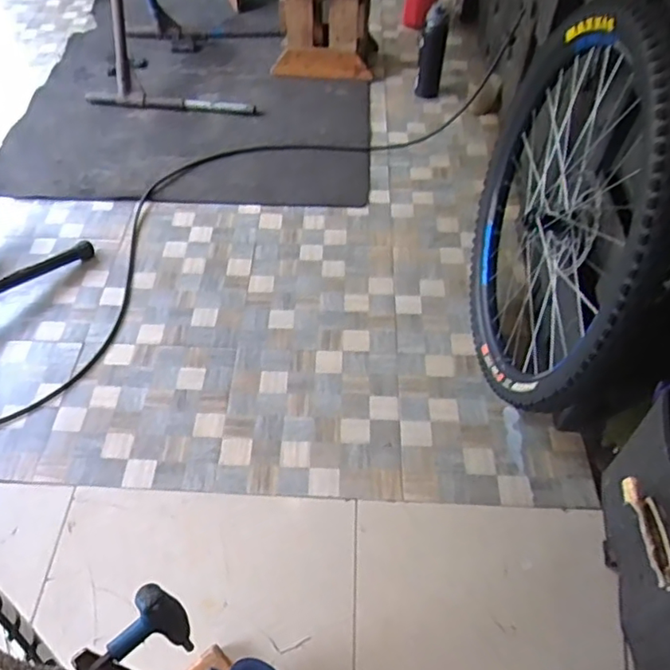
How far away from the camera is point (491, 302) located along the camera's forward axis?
4.813 ft

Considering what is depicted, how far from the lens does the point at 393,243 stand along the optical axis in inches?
67.21

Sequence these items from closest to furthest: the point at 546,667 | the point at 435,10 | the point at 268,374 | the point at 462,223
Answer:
1. the point at 546,667
2. the point at 268,374
3. the point at 462,223
4. the point at 435,10

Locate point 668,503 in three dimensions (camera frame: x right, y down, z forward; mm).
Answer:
(335, 172, 584)

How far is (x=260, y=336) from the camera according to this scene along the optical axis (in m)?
1.459

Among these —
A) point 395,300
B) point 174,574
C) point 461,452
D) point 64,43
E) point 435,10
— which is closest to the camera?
point 174,574

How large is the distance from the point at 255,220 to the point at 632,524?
54.66 inches

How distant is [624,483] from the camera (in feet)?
2.044

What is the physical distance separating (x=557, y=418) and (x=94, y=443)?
1026mm

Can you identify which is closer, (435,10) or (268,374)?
(268,374)

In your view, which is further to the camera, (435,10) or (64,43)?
(64,43)

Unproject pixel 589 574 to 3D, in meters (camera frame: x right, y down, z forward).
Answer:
(0.451, 0.428, 1.012)

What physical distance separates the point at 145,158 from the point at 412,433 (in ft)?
4.430

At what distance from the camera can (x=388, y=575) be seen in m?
1.054

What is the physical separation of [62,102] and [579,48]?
1.769 meters

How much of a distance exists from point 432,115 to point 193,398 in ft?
4.649

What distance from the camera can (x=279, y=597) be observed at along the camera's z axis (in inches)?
40.39

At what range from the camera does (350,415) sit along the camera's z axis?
4.274ft

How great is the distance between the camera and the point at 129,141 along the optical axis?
6.572 feet

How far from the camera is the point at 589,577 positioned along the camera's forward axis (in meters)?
1.010

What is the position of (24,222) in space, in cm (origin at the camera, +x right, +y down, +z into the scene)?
(-92.7, -33.0, 170.0)

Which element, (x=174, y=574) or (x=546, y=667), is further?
(x=174, y=574)

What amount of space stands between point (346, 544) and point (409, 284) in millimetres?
755
